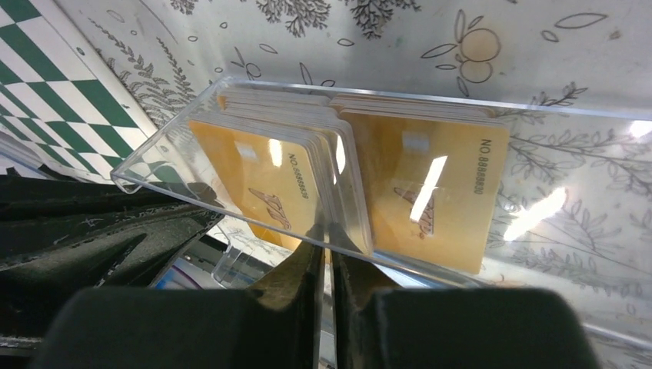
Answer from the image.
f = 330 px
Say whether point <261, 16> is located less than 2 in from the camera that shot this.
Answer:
No
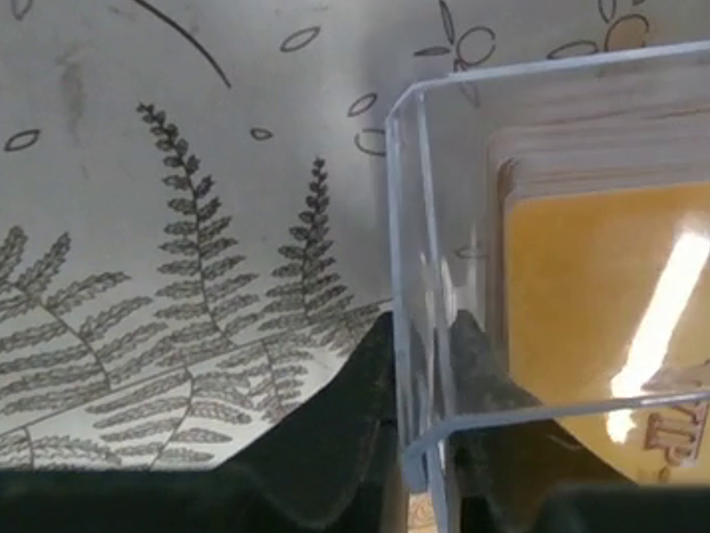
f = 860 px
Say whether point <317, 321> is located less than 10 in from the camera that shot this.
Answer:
Yes
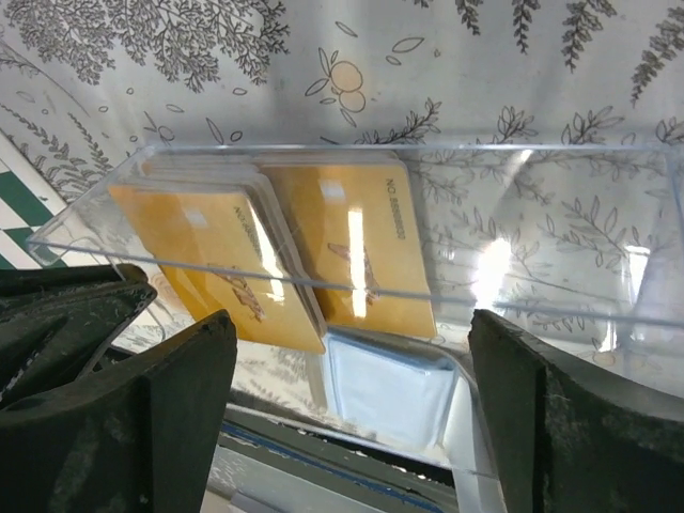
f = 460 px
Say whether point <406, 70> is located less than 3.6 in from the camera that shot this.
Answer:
No
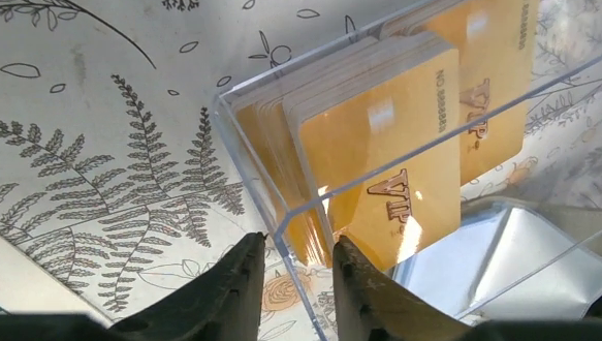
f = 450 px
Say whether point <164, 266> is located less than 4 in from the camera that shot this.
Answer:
No
